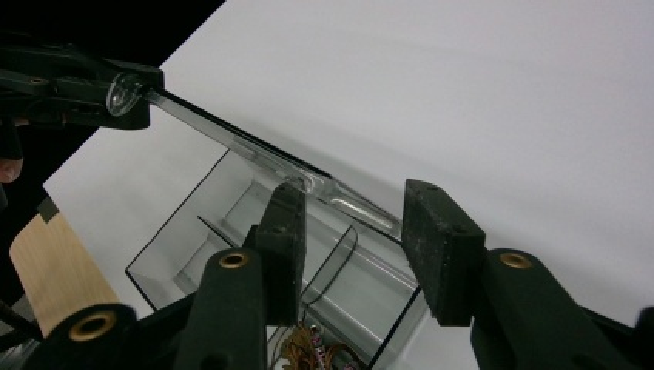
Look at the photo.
How far away does the point at (93, 224) sit from the point where this was shot?
Around 0.356 m
depth of the point at (68, 261)
Around 0.375 m
What's the range from the camera to the point at (269, 45)?
Around 0.407 m
How do the point at (82, 67) and the point at (221, 285) compare, which is closer to the camera?
The point at (221, 285)
Checking: how far is the point at (414, 60) from my camera right now?
Around 0.310 m
Could you estimate how far the point at (454, 279) is from the camera?
Around 0.068 m
